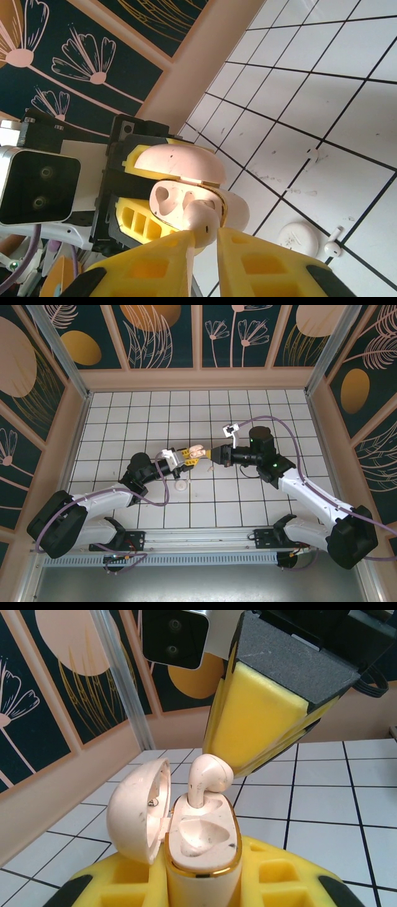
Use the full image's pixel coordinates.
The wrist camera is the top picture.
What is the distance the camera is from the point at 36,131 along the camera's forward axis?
146mm

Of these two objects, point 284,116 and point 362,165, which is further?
point 284,116

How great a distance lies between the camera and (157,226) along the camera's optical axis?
139 millimetres

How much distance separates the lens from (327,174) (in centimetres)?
31.6

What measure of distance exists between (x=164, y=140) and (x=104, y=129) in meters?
0.605

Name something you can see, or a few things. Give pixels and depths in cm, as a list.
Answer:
- open case (180,185): 12.2 cm

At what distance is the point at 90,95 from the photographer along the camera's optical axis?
2.128 ft

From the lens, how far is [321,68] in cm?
40.1

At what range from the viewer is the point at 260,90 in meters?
0.502

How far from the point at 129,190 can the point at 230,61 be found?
1.871 feet

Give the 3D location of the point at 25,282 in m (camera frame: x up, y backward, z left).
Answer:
(-0.600, -1.111, 0.790)

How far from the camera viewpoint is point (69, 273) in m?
0.721

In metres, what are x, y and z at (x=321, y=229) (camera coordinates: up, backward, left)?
(-0.094, -0.293, -0.148)

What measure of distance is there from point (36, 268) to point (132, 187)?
128.9 centimetres

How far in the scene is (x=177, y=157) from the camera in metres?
0.102

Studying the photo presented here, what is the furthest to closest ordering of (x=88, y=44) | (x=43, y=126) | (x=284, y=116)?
(x=88, y=44) > (x=284, y=116) > (x=43, y=126)

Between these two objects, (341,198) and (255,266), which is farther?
(341,198)

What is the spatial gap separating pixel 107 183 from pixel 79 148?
0.032m
